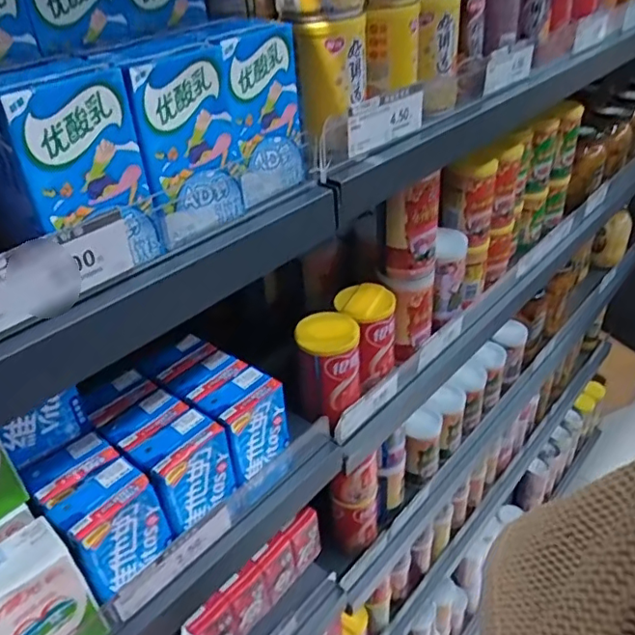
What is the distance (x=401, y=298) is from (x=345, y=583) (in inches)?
15.19

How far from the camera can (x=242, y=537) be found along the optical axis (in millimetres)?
543

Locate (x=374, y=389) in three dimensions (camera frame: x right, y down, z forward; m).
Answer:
(0.063, 0.079, 0.620)

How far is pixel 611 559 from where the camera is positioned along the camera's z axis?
0.274m

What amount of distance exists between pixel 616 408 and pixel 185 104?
2.355 meters

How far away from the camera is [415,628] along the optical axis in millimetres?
1081

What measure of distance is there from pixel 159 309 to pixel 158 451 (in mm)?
113

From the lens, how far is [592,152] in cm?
97.8

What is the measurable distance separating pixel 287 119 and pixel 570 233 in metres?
0.692

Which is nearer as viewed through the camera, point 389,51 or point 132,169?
point 132,169

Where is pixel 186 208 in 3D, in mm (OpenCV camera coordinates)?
(-80, -66, 347)

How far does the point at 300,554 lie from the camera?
2.416 feet

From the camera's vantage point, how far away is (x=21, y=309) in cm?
28.3

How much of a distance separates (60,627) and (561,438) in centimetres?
146.3

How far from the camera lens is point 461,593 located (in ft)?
4.022

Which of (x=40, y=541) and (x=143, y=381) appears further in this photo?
(x=143, y=381)

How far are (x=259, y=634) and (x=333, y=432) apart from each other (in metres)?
0.307

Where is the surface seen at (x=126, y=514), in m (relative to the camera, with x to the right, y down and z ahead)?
(-0.139, 0.144, 0.414)

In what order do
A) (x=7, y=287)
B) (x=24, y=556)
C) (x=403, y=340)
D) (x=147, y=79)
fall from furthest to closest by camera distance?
(x=403, y=340), (x=24, y=556), (x=147, y=79), (x=7, y=287)

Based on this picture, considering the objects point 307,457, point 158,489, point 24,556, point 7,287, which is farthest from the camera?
point 307,457

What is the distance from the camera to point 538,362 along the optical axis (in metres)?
1.132

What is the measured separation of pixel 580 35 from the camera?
0.712 meters

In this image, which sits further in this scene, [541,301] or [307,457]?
[541,301]
